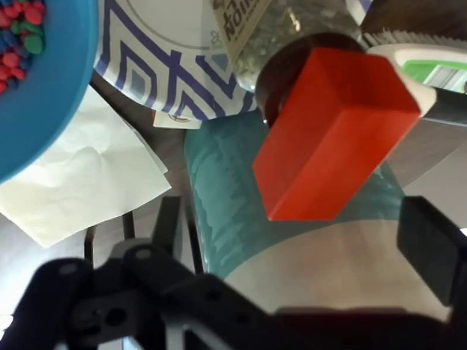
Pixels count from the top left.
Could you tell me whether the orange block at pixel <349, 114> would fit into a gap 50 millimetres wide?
Yes
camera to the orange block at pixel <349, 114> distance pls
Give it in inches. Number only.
4.9
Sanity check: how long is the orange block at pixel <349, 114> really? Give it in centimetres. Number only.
6.7
